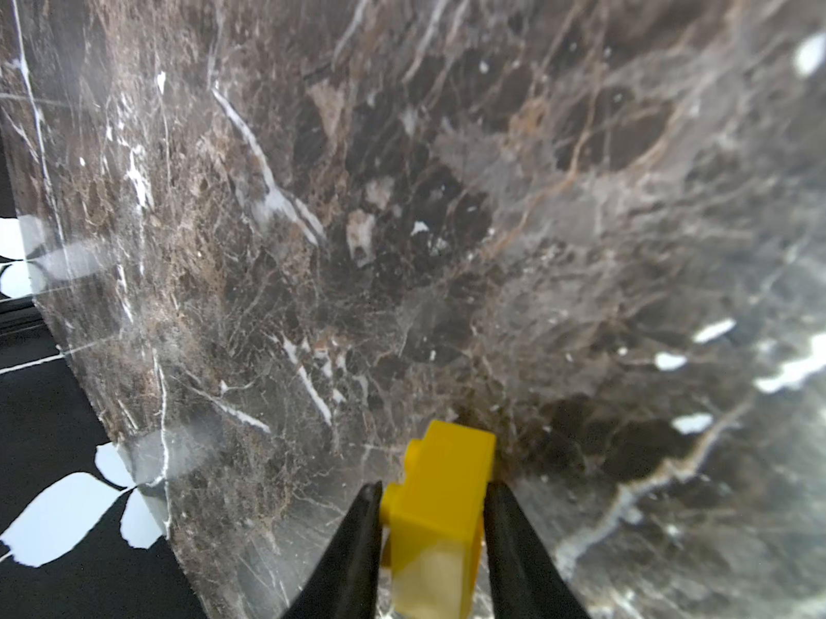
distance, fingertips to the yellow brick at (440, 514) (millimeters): 16
